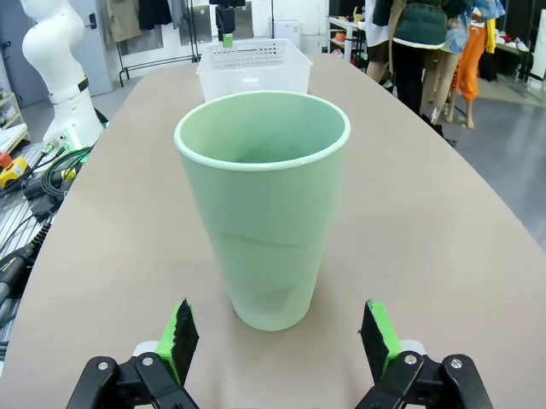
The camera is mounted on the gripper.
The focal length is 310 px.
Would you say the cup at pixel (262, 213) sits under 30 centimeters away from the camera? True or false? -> true
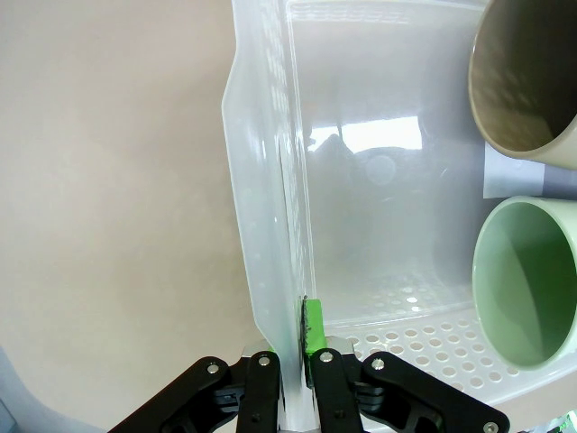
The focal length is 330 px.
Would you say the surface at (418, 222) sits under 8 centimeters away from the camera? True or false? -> false
